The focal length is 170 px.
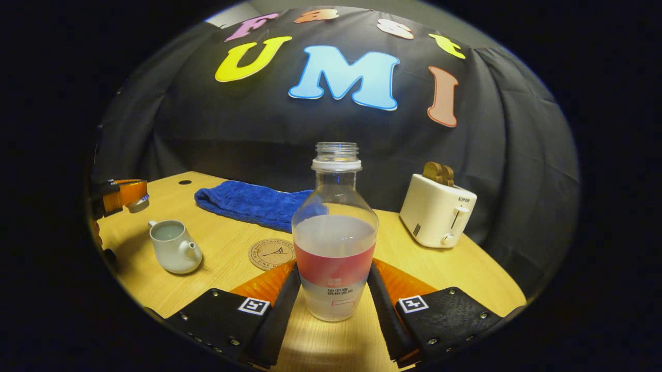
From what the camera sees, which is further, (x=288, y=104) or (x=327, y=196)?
(x=288, y=104)

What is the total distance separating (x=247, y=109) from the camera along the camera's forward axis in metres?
0.42

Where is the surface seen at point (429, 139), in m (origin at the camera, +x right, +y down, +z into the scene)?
(0.290, -0.170, 0.410)

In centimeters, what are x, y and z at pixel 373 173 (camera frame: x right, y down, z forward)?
(12.0, -5.4, 45.7)

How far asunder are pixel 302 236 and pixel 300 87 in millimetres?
480

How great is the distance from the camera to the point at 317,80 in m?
0.38

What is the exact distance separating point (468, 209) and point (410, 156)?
0.25m

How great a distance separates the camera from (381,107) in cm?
39.4

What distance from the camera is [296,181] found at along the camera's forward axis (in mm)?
486

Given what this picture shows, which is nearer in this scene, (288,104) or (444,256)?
(444,256)

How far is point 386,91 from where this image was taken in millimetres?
378

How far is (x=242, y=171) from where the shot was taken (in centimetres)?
49.7

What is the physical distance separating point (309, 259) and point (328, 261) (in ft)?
0.04

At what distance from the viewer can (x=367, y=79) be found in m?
0.37

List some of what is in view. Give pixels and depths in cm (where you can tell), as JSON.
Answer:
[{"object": "white toaster", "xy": [437, 212], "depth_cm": 25.5}, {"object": "folded blue towel", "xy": [248, 204], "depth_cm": 31.3}, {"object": "round cork coaster", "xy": [271, 254], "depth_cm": 20.5}, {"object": "white teapot", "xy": [173, 248]}]

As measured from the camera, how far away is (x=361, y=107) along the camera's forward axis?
400mm

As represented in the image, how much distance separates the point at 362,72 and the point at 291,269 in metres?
0.54

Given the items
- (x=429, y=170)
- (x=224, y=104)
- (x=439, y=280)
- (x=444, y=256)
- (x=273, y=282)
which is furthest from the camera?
(x=224, y=104)
